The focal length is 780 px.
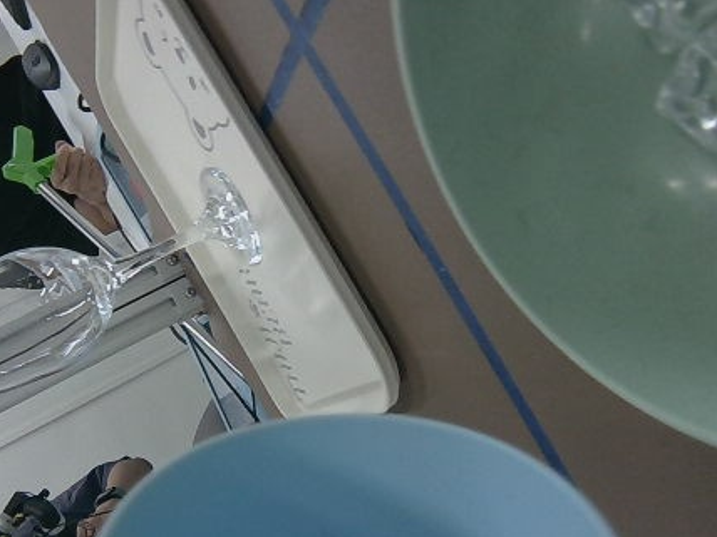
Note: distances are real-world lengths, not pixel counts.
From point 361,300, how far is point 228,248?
6.78 inches

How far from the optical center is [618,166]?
196 millimetres

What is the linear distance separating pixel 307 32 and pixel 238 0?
0.190 ft

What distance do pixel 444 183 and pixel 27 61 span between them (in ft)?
4.021

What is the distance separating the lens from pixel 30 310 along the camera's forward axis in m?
0.433

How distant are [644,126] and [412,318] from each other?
7.62 inches

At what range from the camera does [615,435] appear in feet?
0.939

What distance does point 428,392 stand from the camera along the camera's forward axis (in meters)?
0.395

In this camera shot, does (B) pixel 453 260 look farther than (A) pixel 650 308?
Yes

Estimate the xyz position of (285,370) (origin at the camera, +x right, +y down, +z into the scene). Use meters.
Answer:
(-0.054, 0.076, 0.575)

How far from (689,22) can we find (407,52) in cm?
6.1

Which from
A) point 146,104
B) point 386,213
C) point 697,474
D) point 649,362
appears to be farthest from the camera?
point 146,104

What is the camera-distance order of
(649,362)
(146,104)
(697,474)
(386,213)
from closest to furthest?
(649,362) → (697,474) → (386,213) → (146,104)

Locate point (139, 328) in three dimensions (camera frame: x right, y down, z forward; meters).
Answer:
(-0.189, 0.052, 0.659)

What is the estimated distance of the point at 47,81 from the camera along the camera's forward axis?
1.250m

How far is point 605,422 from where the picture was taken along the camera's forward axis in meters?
0.287

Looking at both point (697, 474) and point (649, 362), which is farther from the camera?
point (697, 474)

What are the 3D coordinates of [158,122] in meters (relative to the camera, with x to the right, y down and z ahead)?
(-0.143, -0.104, 0.556)

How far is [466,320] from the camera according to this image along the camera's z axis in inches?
13.15

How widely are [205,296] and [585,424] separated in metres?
0.426

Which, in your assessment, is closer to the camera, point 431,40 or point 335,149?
point 431,40

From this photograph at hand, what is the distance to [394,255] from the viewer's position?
0.360 meters

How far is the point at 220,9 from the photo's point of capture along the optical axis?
1.280 feet
